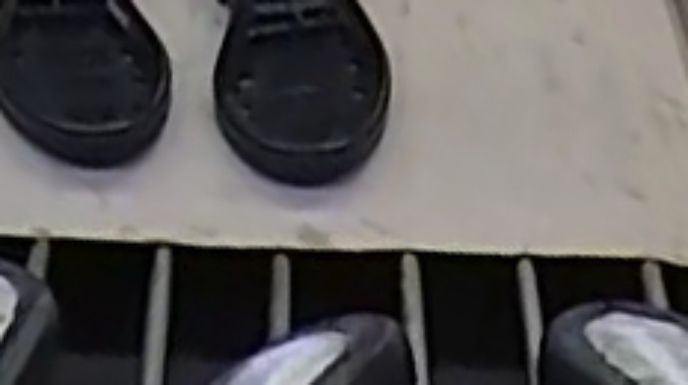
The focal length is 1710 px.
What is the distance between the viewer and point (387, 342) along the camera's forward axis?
700mm

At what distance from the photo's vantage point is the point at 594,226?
33.38 inches

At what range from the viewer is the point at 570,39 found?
989 millimetres

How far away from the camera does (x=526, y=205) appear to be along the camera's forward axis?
85.7cm

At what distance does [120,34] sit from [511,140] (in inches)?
8.82

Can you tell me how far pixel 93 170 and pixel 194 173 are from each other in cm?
5.1

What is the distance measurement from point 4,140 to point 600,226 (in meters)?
0.306

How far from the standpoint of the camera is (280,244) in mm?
831

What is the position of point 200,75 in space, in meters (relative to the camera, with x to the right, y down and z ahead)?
(-0.077, -0.063, 0.918)

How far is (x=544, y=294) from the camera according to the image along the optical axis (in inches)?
32.81

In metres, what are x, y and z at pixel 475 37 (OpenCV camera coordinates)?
(0.075, -0.089, 0.976)

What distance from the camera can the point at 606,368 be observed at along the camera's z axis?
2.264 feet

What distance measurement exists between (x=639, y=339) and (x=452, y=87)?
0.249 m

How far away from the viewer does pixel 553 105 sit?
0.928m

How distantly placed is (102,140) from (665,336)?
1.032 feet

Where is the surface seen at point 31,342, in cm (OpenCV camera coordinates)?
(-12.6, 6.0, 68.3)

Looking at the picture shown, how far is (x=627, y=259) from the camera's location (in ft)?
2.750

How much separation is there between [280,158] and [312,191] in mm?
26
